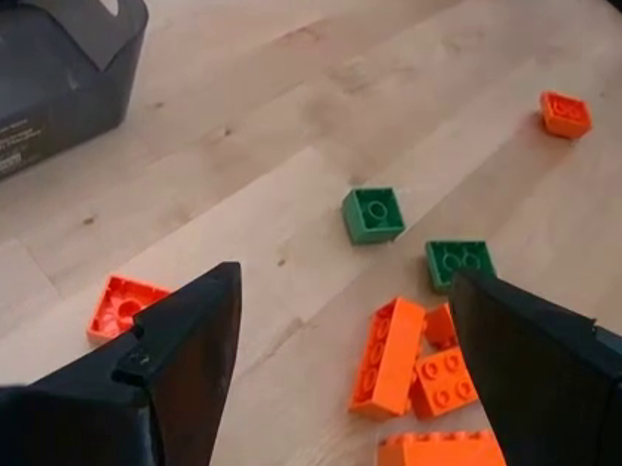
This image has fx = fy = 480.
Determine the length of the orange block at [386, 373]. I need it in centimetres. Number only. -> 6.9
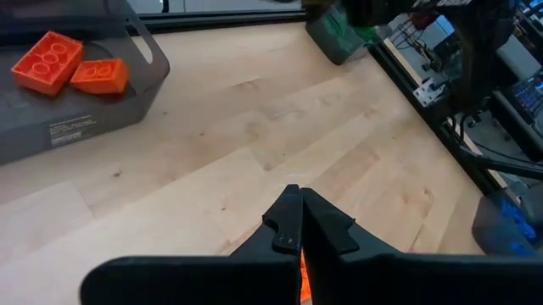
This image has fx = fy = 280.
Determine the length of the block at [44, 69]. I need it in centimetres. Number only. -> 6.8
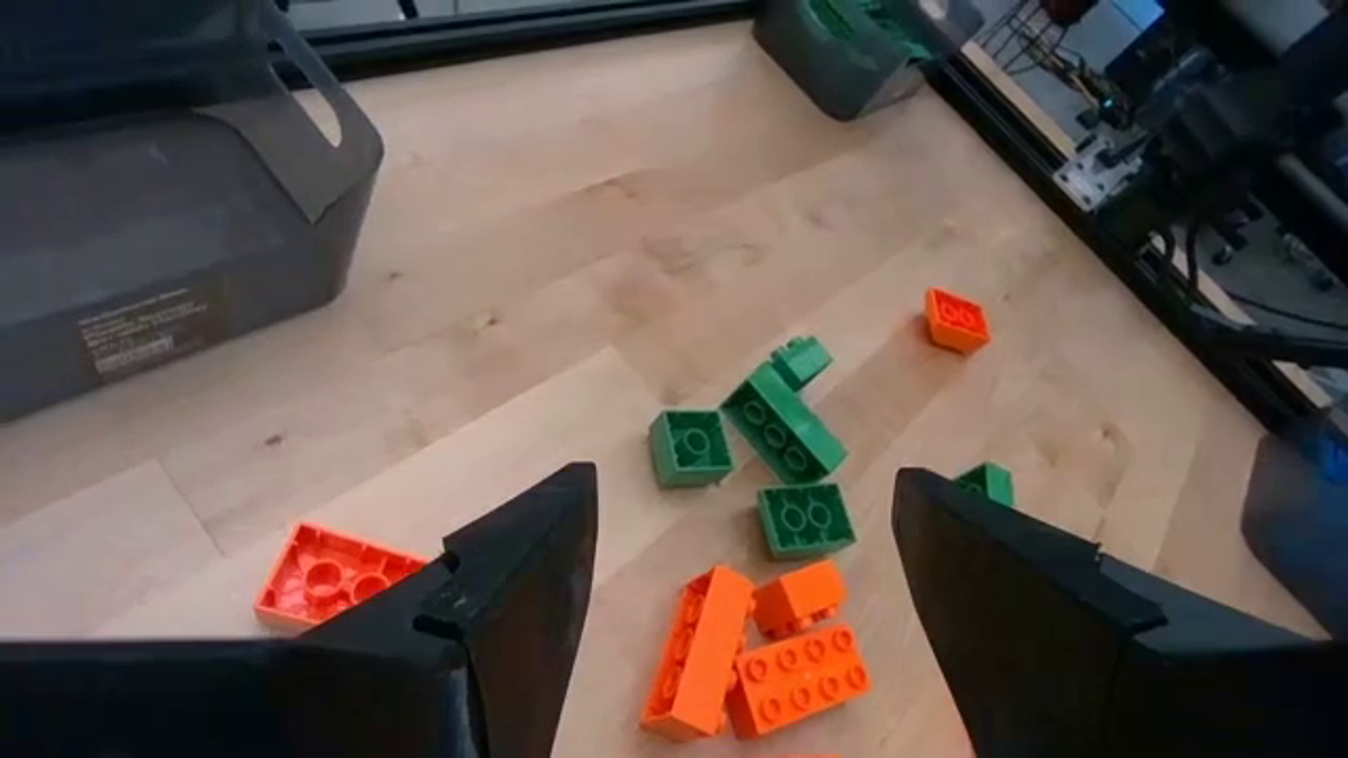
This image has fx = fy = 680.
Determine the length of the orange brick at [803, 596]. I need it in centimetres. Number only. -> 4.4
